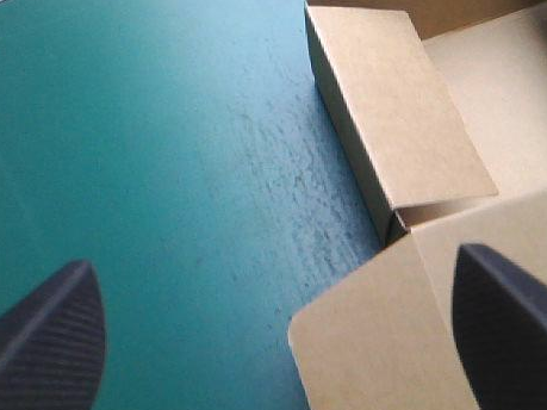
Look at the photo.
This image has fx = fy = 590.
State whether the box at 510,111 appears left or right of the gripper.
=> right
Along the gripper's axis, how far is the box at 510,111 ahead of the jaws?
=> ~380 mm
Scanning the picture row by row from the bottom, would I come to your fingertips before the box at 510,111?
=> yes
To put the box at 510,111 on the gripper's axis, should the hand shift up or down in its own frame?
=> down
